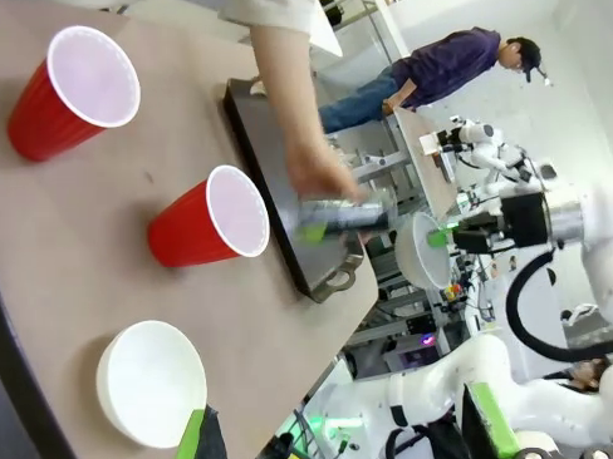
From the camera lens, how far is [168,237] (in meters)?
0.459

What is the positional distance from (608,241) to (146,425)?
60.2cm

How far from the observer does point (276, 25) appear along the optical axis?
524 mm

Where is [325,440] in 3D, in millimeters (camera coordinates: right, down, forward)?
(38, 419, 837)

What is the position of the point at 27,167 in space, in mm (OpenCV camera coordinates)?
(-264, -60, 372)

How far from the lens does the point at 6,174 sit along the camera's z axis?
13.84 inches

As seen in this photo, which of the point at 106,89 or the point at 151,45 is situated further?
the point at 151,45

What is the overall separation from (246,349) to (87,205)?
0.274 m

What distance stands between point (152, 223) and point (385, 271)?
1.663 meters

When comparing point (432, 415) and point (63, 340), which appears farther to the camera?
point (432, 415)

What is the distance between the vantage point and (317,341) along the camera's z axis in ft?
2.355

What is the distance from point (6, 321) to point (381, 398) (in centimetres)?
71.6

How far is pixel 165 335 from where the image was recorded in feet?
1.341

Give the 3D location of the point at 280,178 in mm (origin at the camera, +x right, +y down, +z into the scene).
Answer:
(-43, -85, 757)

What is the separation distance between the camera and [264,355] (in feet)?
1.965

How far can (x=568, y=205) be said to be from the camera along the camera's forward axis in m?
0.551

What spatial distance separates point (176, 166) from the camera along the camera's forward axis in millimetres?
571

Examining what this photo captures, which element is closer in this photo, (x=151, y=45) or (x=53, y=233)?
(x=53, y=233)

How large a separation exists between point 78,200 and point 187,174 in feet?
0.612

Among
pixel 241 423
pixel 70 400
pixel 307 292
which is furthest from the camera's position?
pixel 307 292

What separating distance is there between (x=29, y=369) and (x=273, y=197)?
48.3cm

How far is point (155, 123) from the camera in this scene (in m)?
0.560

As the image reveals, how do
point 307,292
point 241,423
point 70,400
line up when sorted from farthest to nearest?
point 307,292, point 241,423, point 70,400
